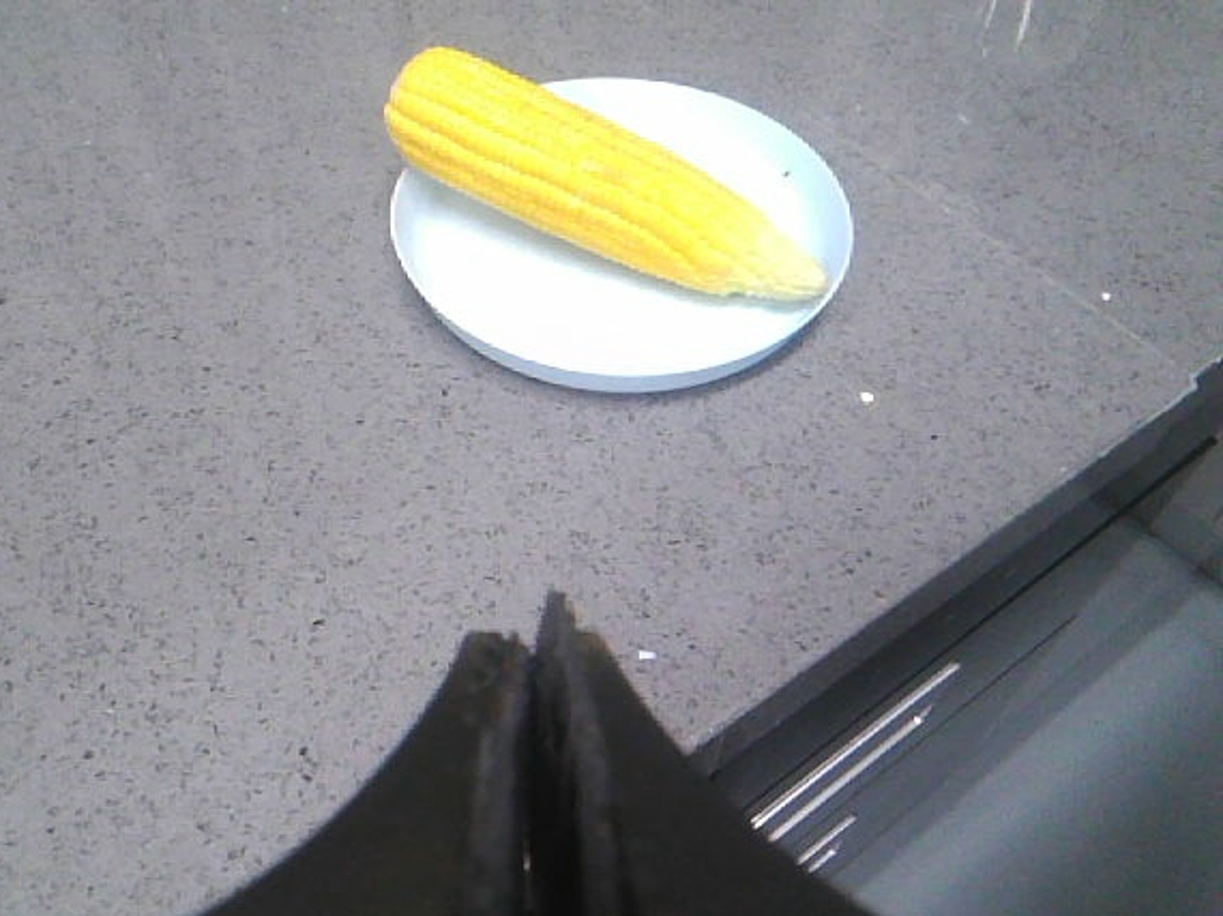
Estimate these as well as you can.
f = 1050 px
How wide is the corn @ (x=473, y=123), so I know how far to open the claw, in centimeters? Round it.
5
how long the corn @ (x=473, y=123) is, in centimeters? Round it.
18
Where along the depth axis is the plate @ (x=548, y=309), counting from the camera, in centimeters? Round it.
41
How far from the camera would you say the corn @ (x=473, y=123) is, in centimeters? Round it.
40
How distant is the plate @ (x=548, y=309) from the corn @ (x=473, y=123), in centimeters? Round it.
8
